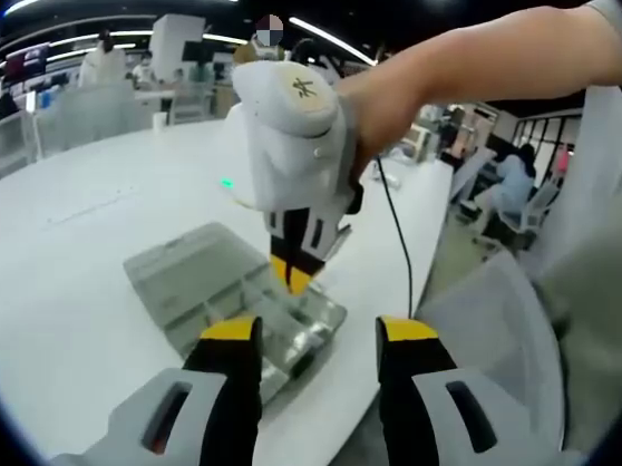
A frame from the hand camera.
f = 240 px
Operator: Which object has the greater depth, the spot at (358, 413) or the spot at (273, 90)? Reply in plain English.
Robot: The spot at (358, 413) is further.
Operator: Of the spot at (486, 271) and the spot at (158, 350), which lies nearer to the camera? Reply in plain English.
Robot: That's the spot at (158, 350).
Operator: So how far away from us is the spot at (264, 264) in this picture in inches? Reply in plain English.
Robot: Estimated at 11.4 inches.
